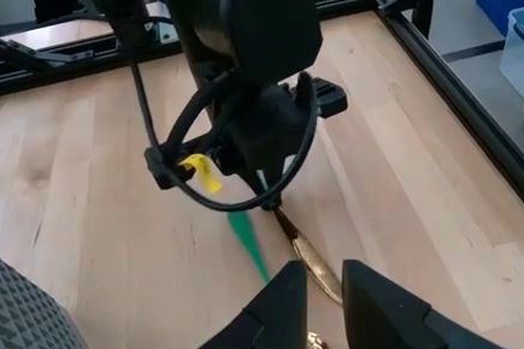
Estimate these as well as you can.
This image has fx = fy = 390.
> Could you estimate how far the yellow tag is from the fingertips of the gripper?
About 23 cm
